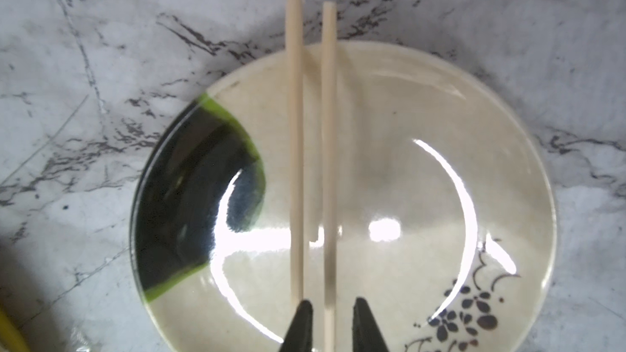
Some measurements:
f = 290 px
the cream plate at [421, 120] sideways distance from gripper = 3.1 centimeters right
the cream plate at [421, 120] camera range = 10.2 centimeters
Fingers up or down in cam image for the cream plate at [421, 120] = up
